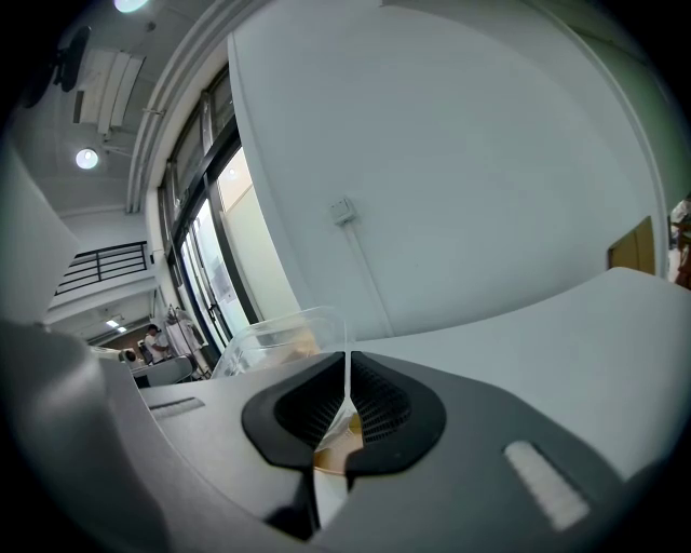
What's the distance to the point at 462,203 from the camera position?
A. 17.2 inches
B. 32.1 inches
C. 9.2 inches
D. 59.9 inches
A.

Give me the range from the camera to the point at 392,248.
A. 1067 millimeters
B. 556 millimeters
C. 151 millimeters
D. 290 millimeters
B.

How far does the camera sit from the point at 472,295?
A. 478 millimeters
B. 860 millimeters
A.

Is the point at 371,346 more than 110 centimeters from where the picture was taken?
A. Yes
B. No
B.

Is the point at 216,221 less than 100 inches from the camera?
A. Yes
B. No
A.

